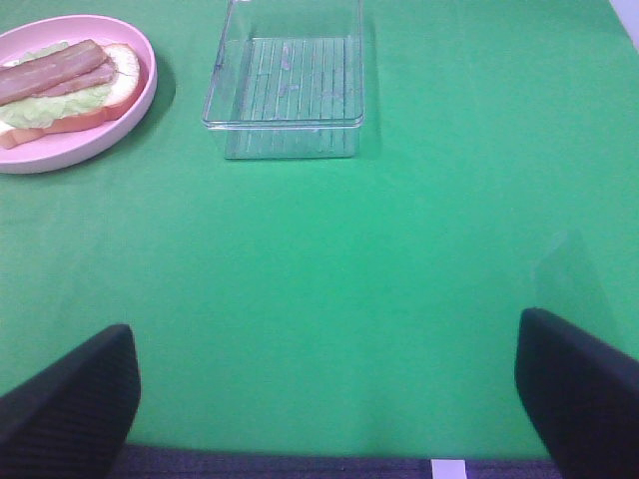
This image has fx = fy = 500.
Operator: From fingertips to the bread slice, what's the distance? Report lengths in millimeters.
Robot: Approx. 426 millimeters.
Operator: Can you confirm the plate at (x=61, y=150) lies to the right of the end effector? Write 1 for yes and 0 for no.
Robot: 0
Operator: Along the approach direction, how far is the plate past the fingertips? Report lengths in millimeters.
Robot: Approx. 319 millimeters.
